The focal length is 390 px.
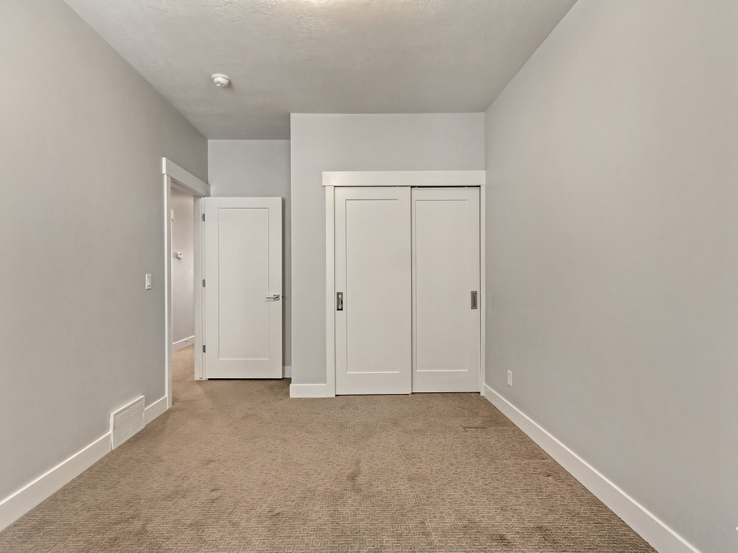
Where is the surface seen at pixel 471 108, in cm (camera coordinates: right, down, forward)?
(94, -157, 363)

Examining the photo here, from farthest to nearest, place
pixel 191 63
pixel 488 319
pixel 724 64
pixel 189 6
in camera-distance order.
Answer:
1. pixel 488 319
2. pixel 191 63
3. pixel 189 6
4. pixel 724 64

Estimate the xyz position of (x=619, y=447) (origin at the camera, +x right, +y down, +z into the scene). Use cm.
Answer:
(119, 81, 189)

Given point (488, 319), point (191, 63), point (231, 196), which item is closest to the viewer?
point (191, 63)

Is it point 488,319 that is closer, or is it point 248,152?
point 488,319

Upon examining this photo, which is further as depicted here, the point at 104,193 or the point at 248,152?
the point at 248,152

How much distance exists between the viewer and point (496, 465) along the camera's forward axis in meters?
2.36

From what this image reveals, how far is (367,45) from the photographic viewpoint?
2.61 metres

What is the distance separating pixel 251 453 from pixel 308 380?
120 centimetres

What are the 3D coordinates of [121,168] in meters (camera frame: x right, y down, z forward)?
(-1.75, -0.76, 2.67)

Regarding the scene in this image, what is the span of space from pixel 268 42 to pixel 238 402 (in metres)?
2.91

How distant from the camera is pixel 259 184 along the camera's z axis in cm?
441

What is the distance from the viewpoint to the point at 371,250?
3694 millimetres

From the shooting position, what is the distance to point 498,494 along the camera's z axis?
80.6 inches

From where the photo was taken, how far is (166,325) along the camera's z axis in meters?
3.31

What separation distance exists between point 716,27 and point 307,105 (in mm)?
2836

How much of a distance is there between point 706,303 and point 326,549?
69.1 inches

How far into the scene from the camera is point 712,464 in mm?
1411

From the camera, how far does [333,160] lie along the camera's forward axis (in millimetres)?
3674

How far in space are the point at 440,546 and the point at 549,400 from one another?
1.28 metres

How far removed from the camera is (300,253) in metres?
3.65

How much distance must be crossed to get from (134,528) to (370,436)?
1.50 metres
